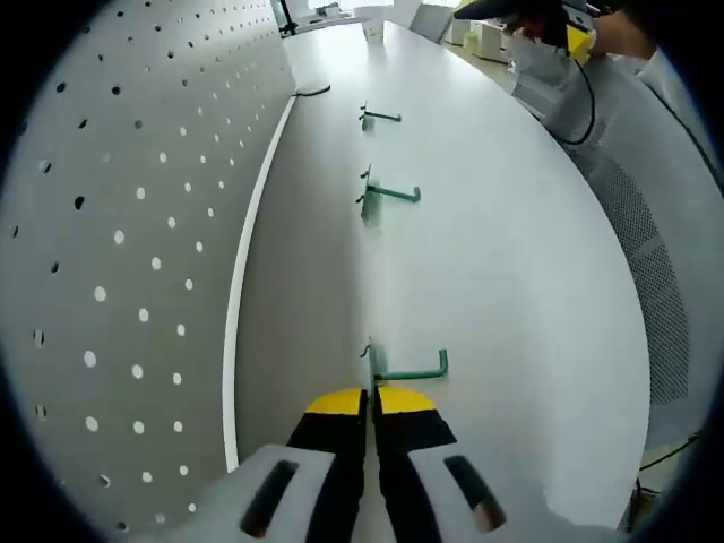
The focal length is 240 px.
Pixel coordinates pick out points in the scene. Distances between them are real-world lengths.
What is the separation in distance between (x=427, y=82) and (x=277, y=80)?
22.5 centimetres

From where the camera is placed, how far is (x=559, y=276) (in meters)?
0.134

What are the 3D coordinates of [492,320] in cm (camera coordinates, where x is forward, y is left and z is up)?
(13.0, -7.7, -2.7)

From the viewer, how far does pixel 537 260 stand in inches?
5.56

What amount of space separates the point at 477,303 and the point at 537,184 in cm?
14.3

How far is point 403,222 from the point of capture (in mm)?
165

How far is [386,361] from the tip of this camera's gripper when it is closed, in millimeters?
15

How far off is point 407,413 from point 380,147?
214 millimetres

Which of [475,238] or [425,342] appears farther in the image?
[475,238]

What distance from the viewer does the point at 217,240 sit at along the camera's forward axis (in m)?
0.136

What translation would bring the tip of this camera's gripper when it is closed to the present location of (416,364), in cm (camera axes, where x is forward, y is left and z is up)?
(0.1, -3.1, 0.1)

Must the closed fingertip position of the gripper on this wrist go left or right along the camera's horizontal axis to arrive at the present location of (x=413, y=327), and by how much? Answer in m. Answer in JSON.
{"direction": "right", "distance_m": 0.030}

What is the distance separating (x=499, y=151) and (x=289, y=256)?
0.224 meters

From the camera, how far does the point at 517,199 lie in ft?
0.540

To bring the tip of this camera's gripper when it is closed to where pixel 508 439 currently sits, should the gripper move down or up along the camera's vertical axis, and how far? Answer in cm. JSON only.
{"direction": "down", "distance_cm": 4.6}

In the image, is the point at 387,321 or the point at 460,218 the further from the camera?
the point at 460,218

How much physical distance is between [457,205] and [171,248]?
0.620 ft

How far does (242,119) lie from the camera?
156 millimetres

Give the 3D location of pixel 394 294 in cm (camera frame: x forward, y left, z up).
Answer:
(14.4, -1.7, -1.1)

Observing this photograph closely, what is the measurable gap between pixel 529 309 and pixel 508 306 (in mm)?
17

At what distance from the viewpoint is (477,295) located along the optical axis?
0.451 ft

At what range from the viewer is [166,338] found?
0.274 feet

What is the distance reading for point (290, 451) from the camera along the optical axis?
0.054 m

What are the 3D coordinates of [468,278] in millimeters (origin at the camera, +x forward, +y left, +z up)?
(143, -66, -2)

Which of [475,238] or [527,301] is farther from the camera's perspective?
[475,238]
